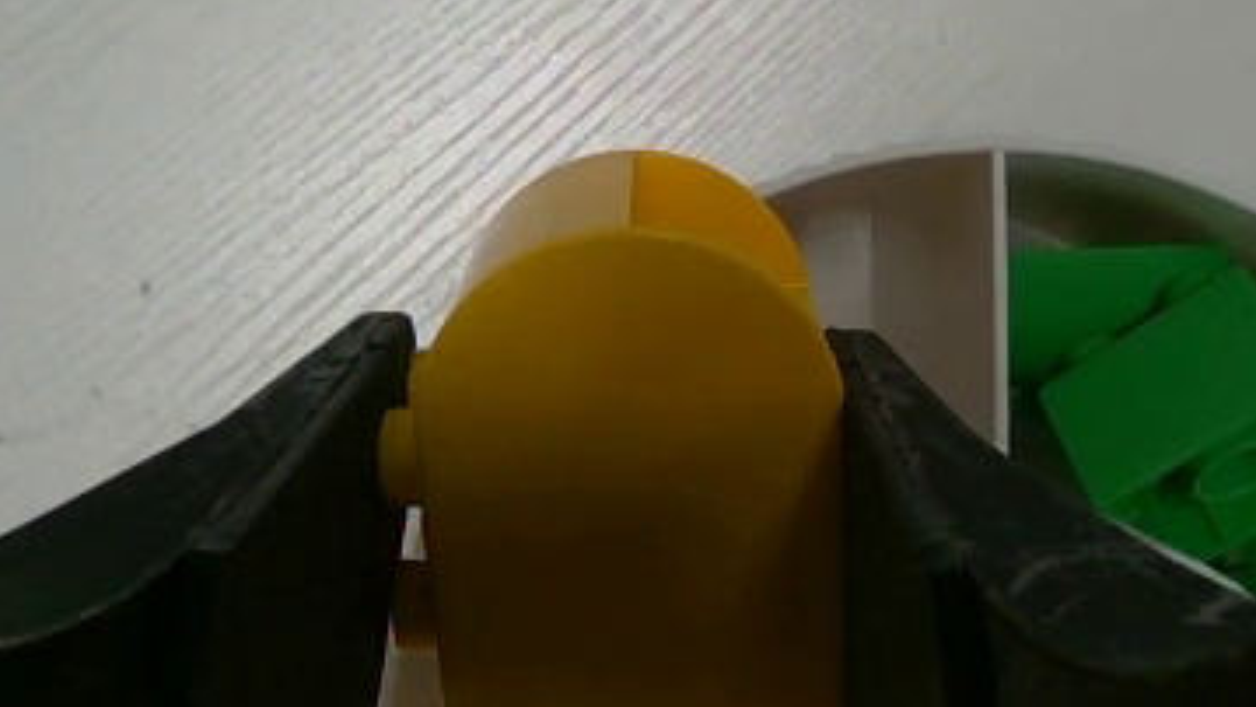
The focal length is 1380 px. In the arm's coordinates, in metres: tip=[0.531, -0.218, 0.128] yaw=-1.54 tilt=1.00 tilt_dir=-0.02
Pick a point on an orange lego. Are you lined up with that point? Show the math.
Orange lego: at (634, 537)
Going straight down, the gripper lands at: (620, 353)
Offset right in the image ≈ 0.001 m
Offset up in the image ≈ -0.016 m
Image right, in the arm's axes = (cos(yaw), sin(yaw)) = (cos(-1.54), sin(-1.54)) = (0.031, -1.000)
Image up, in the arm's axes = (-sin(yaw), cos(yaw)) = (1.000, 0.031)
Move = offset right × image right + offset up × image up = 0.001 × (0.031, -1.000) + (-0.016) × (1.000, 0.031) = (-0.016, -0.001) m
Goal = tip + move = (0.531, -0.218) + (-0.016, -0.001) = (0.515, -0.219) m
Distance to move = √((-0.016)² + (-0.001)²) = 0.016 m
Lined up (within 0.02 m)? 0.016 < 0.02, so yes
